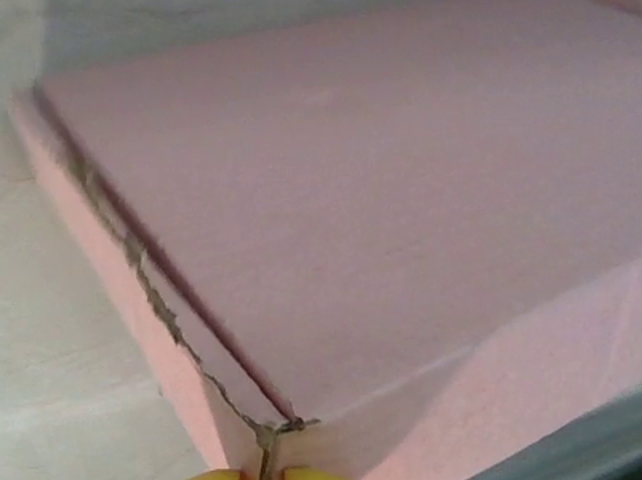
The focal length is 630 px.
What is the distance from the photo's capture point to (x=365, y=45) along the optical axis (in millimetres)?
186

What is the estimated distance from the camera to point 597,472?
1.192 ft

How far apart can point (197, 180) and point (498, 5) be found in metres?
0.142

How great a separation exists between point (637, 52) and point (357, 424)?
158 millimetres

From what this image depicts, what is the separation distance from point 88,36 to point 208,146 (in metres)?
0.074

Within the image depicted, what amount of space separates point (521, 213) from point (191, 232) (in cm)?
6.2

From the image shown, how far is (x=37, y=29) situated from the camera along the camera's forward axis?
0.566 feet

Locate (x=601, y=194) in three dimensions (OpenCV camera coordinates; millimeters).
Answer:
(55, -9, 131)

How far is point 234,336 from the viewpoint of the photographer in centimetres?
9.4

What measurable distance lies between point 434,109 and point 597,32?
0.082 metres

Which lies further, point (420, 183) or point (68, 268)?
point (68, 268)

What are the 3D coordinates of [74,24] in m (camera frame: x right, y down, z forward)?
(-0.072, -0.063, 0.178)

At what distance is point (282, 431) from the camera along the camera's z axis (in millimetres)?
82

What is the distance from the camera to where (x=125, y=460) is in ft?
0.673

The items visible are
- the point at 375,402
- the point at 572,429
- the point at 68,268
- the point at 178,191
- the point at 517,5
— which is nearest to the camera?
the point at 375,402

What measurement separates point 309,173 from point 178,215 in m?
0.029

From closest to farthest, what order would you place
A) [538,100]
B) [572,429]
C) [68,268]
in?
[538,100] < [68,268] < [572,429]

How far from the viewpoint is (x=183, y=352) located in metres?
0.097

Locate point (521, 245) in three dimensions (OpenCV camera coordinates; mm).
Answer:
(35, 1, 116)

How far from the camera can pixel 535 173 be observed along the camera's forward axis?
13.5cm

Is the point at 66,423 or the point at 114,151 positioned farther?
the point at 66,423

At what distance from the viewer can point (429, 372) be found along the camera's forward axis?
9.3 cm

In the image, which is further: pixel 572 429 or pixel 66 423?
pixel 572 429
